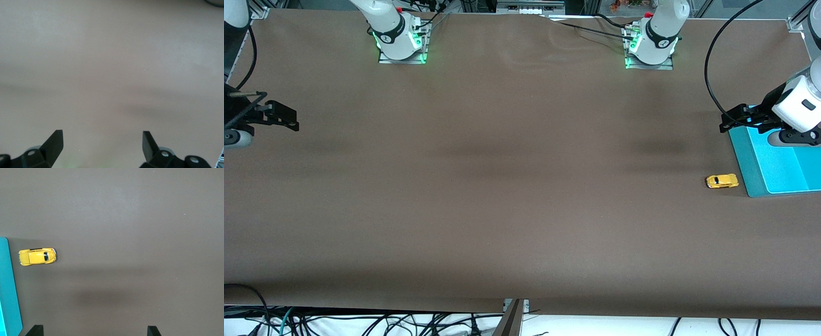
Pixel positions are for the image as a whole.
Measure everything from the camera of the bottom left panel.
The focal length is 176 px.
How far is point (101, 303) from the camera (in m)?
0.558
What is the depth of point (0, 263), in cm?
45.8
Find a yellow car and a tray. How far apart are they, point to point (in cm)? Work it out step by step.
Yellow car: at (37, 256), depth ≈ 50.1 cm
Tray: at (3, 287), depth ≈ 46.4 cm
Difference in the image plane ≈ 11.5 cm
Depth difference = 50.1 - 46.4 = 3.7 cm
Distance = sqrt(difference in the image plane^2 + depth difference^2) = sqrt(11.5^2 + 3.7^2) = 12.1 cm
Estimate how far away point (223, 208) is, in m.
0.513
